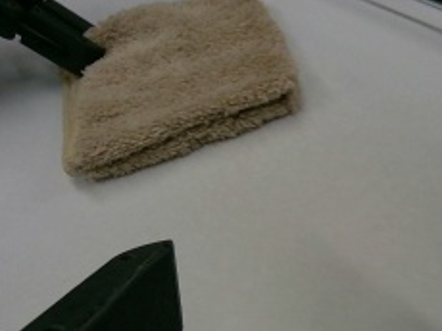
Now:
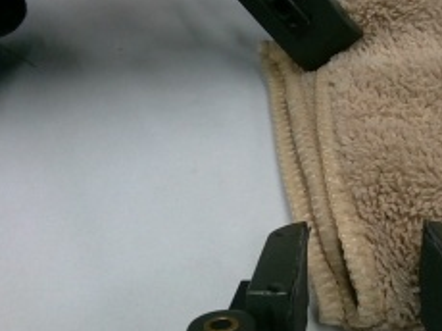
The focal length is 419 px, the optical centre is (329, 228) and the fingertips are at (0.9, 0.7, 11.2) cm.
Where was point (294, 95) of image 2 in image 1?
[72, 89]
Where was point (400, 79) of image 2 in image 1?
[117, 64]
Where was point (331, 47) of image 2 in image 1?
[88, 59]
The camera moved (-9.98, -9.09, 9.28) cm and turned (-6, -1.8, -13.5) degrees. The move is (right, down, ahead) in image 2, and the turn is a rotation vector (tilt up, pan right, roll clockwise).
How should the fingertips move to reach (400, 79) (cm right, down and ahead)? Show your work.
In image 1: (117, 64)
Lens distortion: small
Corrected for the turn = (117, 64) rotated by (6, 1.8, 13.5) degrees = (173, -32)
Parallax in x = 173 - 400 = -227 px
Pixels from centre = 173 - 329 = -156 px
Depth = (focal length * move right - pixels from centre * move ahead) / parallax = (419 * (-9.98) - (-156) * 9.28) / (-227) = (-4181.62 - (-1447.68)) / (-227) = -2733.94 / (-227) = 12.0 cm
Right of the camera = (x - centre x) * depth / focal length = (400 - 329) * 12.0 / 419 = 2.0 cm
Down from the camera = (y - centre y) * depth / focal length = (79 - 228) * 12.0 / 419 = -4.3 cm
From the fingertips = (right, down, depth) - fingertips = (2.0, -4.3, 12.0) - (0.9, 0.7, 11.2) = (1.1, -5.0, 0.8) cm
Between the fingers? no
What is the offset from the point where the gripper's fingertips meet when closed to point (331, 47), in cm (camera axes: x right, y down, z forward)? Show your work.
In image 1: (88, 59)
Lens distortion: small
Corrected for the turn = (88, 59) rotated by (6, 1.8, 13.5) degrees = (145, -44)
Parallax in x = 145 - 331 = -186 px
Pixels from centre = 145 - 329 = -184 px
Depth = (focal length * move right - pixels from centre * move ahead) / parallax = (419 * (-9.98) - (-184) * 9.28) / (-186) = (-4181.62 - (-1707.52)) / (-186) = -2474.1 / (-186) = 13.3 cm
Right of the camera = (x - centre x) * depth / focal length = (331 - 329) * 13.3 / 419 = 0.1 cm
Down from the camera = (y - centre y) * depth / focal length = (47 - 228) * 13.3 / 419 = -5.7 cm
From the fingertips = (right, down, depth) - fingertips = (0.1, -5.7, 13.3) - (0.9, 0.7, 11.2) = (-0.8, -6.4, 2.1) cm
Between the fingers? no
